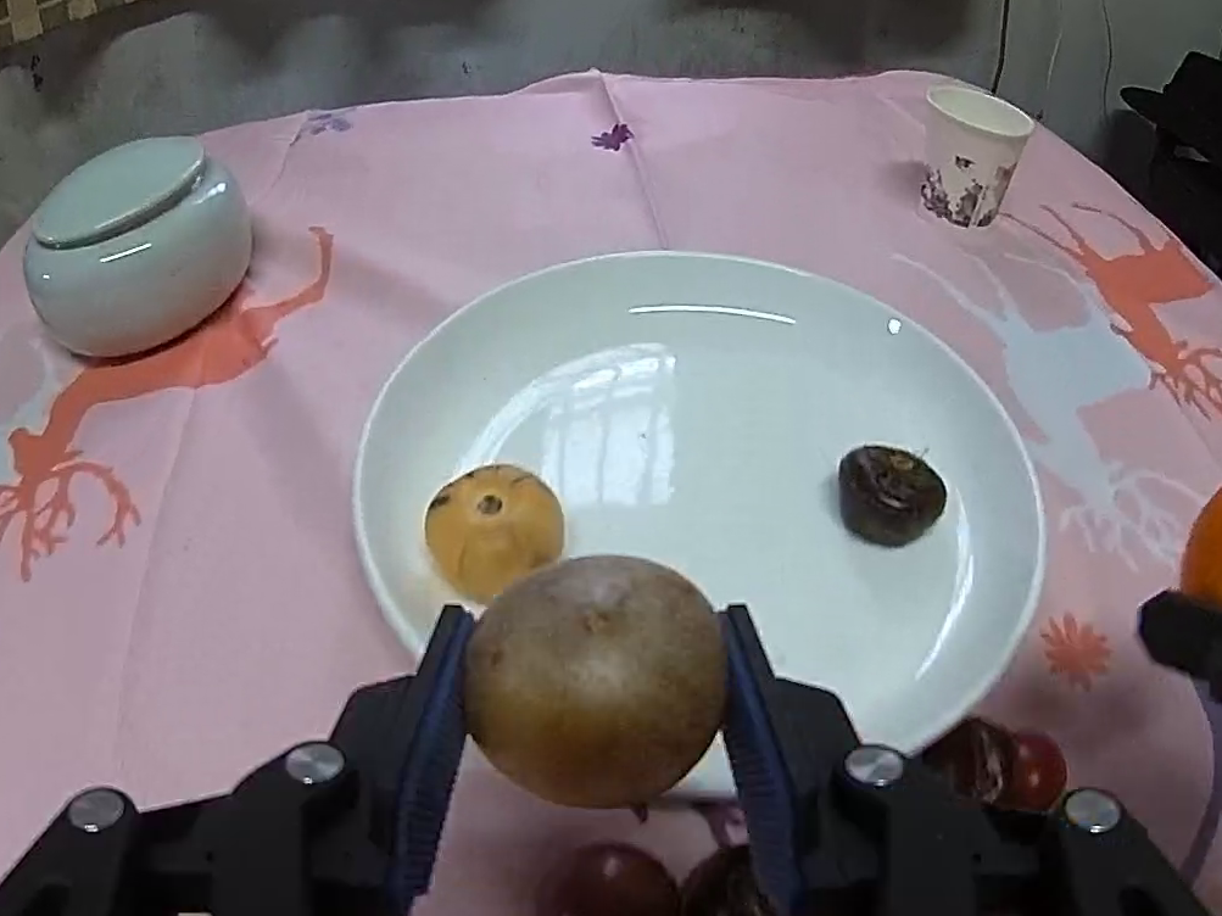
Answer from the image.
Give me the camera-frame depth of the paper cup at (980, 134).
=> Its depth is about 37.8 cm.
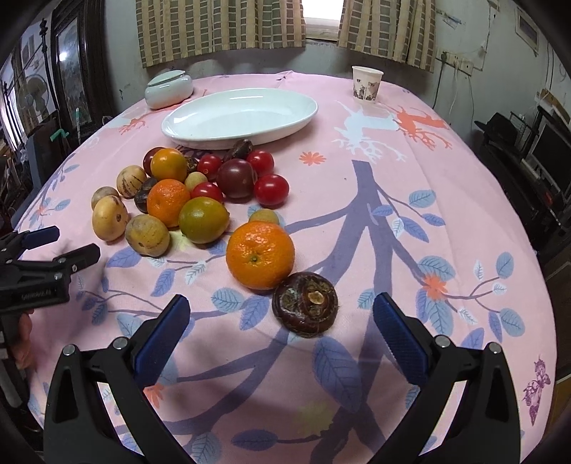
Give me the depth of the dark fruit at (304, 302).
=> Its depth is about 12.7 cm.
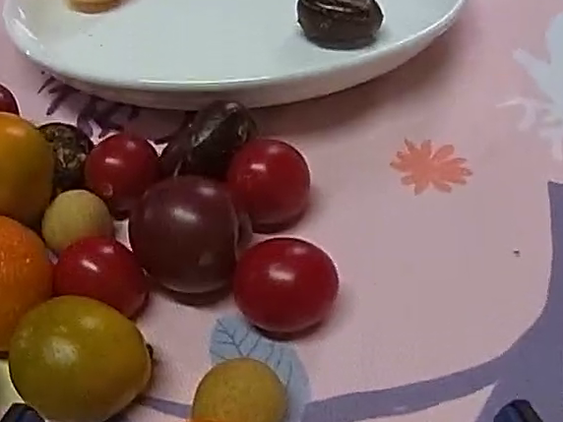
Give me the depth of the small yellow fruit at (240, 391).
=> Its depth is about 16.2 cm.
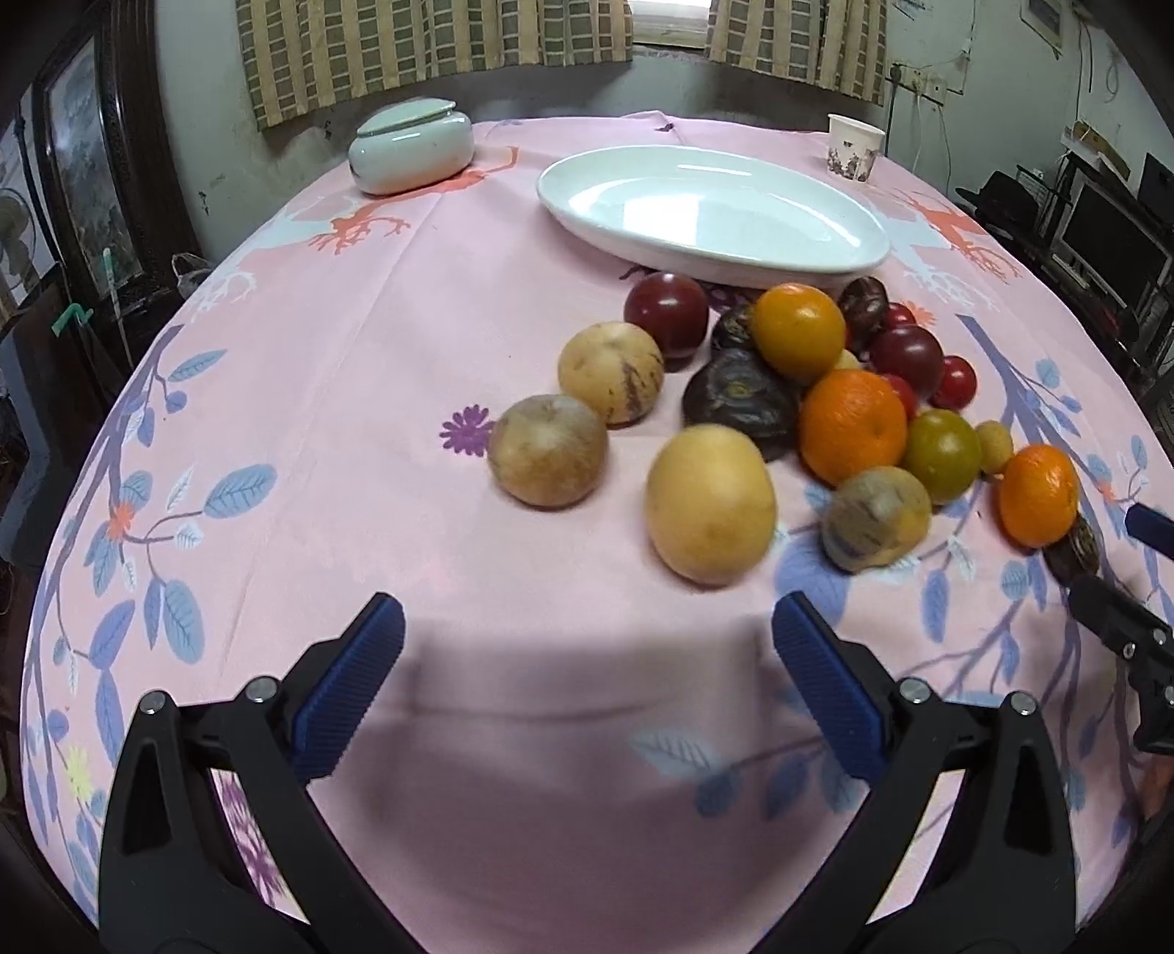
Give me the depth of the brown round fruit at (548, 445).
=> Its depth is about 14.1 cm.
